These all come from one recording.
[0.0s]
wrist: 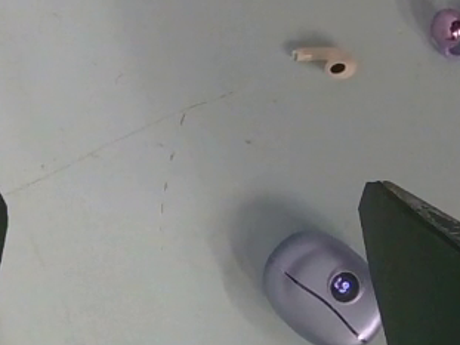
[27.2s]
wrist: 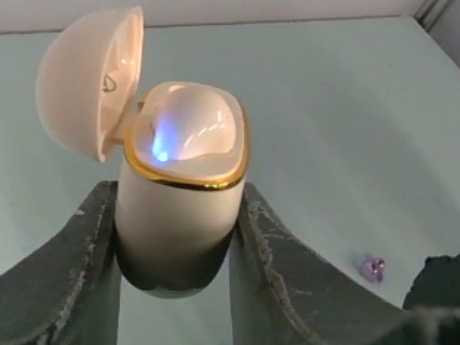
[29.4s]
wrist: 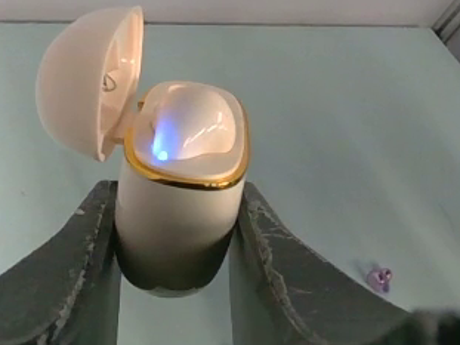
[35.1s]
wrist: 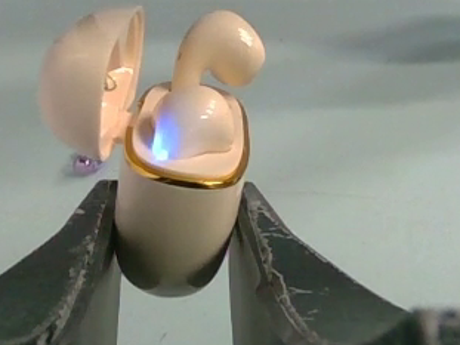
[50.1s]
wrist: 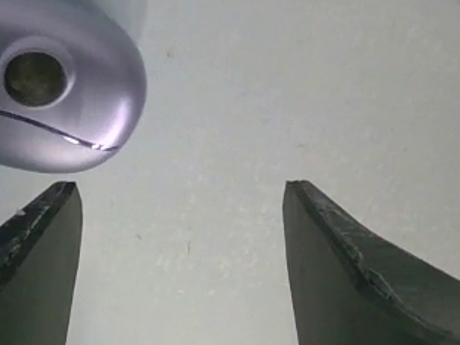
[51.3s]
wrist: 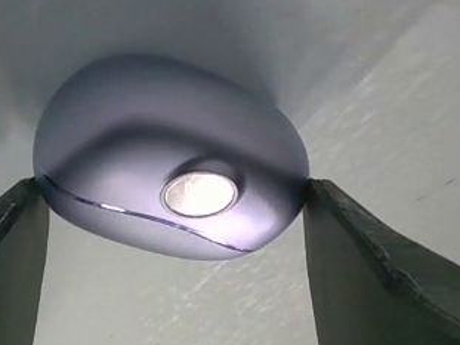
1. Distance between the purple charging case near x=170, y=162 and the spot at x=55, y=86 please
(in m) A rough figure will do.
Roughly 0.03 m in a straight line.
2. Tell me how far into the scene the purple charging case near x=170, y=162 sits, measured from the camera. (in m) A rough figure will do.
Roughly 0.13 m.
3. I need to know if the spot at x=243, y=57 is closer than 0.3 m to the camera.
Yes
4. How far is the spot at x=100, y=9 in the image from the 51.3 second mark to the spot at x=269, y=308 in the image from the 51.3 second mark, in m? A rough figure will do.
approx 0.14 m
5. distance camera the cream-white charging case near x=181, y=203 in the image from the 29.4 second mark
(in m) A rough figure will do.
Roughly 0.11 m from the viewpoint.
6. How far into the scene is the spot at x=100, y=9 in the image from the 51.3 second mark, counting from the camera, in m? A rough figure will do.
I'd say 0.13 m.
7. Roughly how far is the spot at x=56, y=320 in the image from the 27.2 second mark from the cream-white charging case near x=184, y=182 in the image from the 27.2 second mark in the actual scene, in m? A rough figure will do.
Approximately 0.04 m.
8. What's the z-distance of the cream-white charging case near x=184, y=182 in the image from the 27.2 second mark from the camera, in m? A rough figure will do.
The depth is 0.11 m.
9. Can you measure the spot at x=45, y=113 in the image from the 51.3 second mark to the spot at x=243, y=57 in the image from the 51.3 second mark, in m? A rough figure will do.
~0.05 m
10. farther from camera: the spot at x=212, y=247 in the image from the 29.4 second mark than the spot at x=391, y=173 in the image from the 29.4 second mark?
No
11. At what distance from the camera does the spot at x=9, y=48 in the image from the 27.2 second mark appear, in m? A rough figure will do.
I'd say 0.65 m.
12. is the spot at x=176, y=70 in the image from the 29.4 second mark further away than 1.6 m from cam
No
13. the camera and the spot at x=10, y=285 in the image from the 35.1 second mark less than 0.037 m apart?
No
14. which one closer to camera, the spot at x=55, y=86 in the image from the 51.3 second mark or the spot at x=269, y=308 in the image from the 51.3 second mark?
The spot at x=55, y=86 in the image from the 51.3 second mark, by the look of it.
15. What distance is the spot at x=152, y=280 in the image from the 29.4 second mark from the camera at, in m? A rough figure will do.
It's 0.12 m away.
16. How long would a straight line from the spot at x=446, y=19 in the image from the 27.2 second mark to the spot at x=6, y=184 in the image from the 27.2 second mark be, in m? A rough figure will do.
I'd say 0.79 m.
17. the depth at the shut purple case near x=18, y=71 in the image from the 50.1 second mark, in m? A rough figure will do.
I'd estimate 0.15 m.
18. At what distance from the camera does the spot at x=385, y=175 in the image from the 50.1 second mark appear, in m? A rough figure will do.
That's 0.23 m.
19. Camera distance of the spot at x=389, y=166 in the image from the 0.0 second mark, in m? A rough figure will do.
Around 0.34 m.
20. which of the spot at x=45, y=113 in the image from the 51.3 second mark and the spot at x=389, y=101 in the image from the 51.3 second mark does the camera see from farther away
The spot at x=389, y=101 in the image from the 51.3 second mark is farther.
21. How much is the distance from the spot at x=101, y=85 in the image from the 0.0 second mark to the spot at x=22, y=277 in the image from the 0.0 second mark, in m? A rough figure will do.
I'd say 0.10 m.
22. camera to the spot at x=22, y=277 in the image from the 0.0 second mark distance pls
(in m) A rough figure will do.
About 0.32 m.
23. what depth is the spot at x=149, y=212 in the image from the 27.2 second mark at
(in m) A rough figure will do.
0.11 m or so.
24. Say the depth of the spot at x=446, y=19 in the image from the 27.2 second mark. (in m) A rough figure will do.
Somewhere near 1.05 m.
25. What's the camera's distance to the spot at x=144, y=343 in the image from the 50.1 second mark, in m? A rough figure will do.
The camera is 0.26 m from the spot at x=144, y=343 in the image from the 50.1 second mark.
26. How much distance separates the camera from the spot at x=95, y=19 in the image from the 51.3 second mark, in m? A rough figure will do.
I'd estimate 0.13 m.
